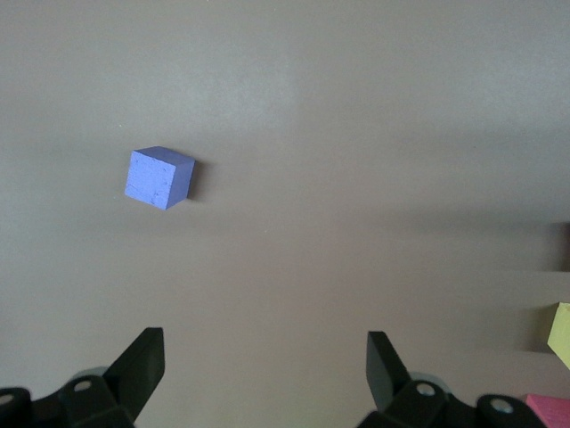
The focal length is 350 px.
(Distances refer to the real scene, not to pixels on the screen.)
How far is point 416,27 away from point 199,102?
0.915 ft

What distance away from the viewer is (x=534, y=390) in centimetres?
48.7

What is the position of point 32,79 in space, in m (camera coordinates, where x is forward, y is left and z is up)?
(0.485, 0.362, 0.195)

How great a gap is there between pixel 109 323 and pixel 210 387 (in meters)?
0.20

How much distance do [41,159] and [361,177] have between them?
1.563 feet

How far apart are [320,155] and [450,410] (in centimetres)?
37.3

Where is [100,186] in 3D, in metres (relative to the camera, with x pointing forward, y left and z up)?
(0.516, 0.282, 0.046)

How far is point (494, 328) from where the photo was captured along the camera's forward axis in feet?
1.55

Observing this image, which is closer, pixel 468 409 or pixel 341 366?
pixel 468 409

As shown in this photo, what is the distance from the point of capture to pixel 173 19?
43.0 cm

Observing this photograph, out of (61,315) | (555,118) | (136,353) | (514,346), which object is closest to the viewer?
(136,353)

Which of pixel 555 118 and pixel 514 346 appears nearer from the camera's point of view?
pixel 555 118

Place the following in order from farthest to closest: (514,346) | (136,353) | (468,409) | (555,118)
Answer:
1. (514,346)
2. (555,118)
3. (136,353)
4. (468,409)

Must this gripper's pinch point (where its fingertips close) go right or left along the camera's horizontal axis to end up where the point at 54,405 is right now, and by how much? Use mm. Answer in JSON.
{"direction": "left", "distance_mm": 58}

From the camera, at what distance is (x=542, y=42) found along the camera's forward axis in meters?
0.37

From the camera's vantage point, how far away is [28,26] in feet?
1.53

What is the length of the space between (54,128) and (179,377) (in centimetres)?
44.6

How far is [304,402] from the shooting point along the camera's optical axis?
1.850ft

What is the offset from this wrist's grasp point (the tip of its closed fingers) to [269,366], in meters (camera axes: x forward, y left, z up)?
(0.391, 0.019, -0.178)

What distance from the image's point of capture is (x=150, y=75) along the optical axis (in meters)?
0.46

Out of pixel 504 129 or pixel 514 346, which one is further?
pixel 514 346

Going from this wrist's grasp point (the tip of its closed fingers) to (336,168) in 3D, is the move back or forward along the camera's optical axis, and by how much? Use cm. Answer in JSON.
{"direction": "forward", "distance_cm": 28.4}

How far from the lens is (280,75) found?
0.43 metres

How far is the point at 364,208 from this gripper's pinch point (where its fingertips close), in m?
0.32

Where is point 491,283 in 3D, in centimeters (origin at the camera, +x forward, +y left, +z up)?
(45.5, -27.0, -8.8)

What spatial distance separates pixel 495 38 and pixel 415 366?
1.440 feet

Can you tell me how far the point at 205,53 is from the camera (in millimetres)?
436
